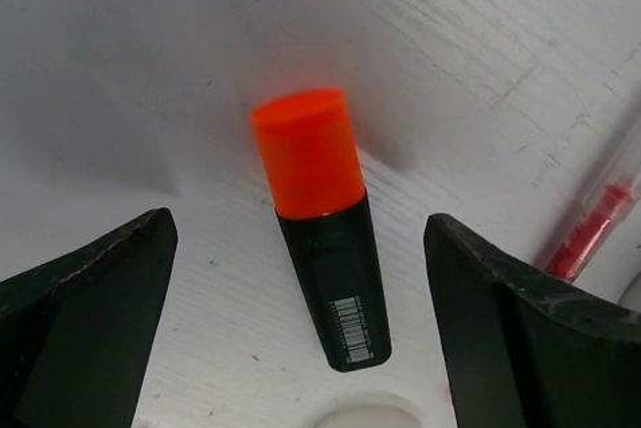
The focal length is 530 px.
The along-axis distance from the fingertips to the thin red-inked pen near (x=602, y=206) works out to 0.6 in.
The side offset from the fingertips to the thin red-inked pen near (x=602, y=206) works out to 3.8 in right.
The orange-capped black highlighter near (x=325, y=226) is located 0.3 in from the end effector's fingertips.
